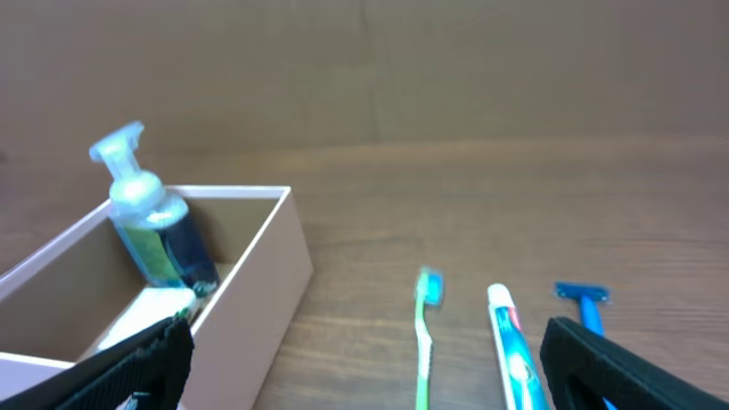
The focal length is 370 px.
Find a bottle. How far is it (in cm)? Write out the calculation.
Position in the image: (150, 216)
Edges: (107, 137), (191, 288)
Size in pixels = √((191 - 107)² + (288 - 137)²) = 173 px
Actual size ≈ 15.5 cm
Depth = focal length × actual size / size in pixels = 370 × 15.5 / 173 = 33.2 cm
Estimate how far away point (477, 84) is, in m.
0.56
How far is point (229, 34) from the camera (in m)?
0.58
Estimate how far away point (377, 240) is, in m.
0.42
